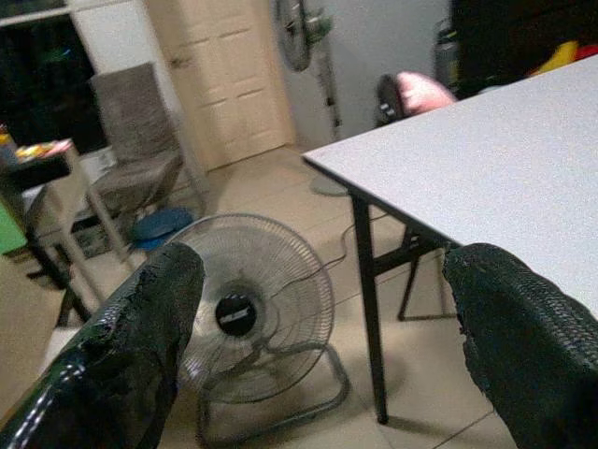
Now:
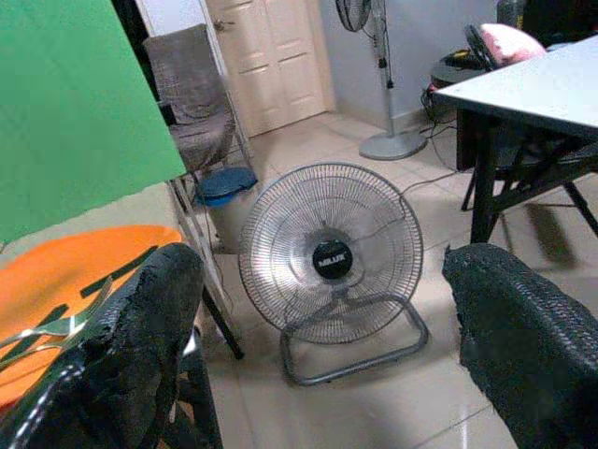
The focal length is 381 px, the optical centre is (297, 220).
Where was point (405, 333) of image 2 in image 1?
[327, 385]
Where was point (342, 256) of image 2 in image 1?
[244, 312]
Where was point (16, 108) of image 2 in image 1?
out of view
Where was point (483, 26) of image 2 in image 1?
[401, 75]
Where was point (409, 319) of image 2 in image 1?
[332, 369]
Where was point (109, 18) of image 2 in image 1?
out of view
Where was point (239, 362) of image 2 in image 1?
hidden
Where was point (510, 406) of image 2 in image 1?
on the gripper
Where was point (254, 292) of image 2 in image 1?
hidden
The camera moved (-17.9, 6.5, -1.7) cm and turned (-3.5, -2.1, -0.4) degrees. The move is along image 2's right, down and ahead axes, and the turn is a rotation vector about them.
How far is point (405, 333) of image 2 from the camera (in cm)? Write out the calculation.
Same point in image 1: (327, 385)
Lens distortion: small
Without the rotation = (327, 385) rotated by (3.5, 2.1, 0.4) degrees = (339, 359)
Disparity in x = 339 − 405 = -66 px
Pixels from centre = 339 − 297 = 42 px
Depth = (focal length × move right − pixels from centre × move ahead) / disparity = (381 × (-17.9) − 42 × (-1.7)) / (-66) = (-6819.9 − (-71.4)) / (-66) = -6748.5 / (-66) = 102.2 cm
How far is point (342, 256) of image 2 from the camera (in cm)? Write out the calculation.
Same point in image 1: (244, 312)
Lens distortion: small
Without the rotation = (244, 312) rotated by (3.5, 2.1, 0.4) degrees = (258, 287)
Disparity in x = 258 − 342 = -84 px
Pixels from centre = 258 − 297 = -39 px
Depth = (focal length × move right − pixels from centre × move ahead) / disparity = (381 × (-17.9) − (-39) × (-1.7)) / (-84) = (-6819.9 − 66.3) / (-84) = -6886.2 / (-84) = 82.0 cm
